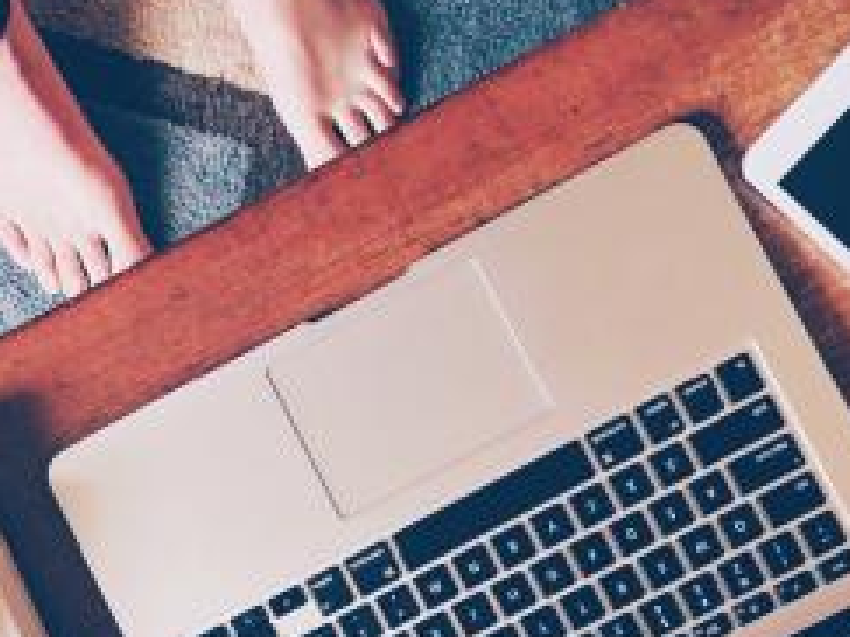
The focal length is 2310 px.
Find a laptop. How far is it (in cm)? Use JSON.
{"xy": [526, 589], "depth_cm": 100.3}
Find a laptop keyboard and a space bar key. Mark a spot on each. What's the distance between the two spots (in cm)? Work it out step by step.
Laptop keyboard: at (522, 600), depth: about 100.4 cm
Space bar key: at (494, 505), depth: about 99.9 cm
Difference across the image: about 4.3 cm
Depth difference = 100.4 - 99.9 = 0.5 cm
Total distance = sqrt(difference across the image^2 + depth difference^2) = sqrt(4.3^2 + 0.5^2) = 4.3 cm
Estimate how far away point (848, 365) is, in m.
1.003
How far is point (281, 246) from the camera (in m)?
1.014
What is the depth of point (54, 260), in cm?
138.8
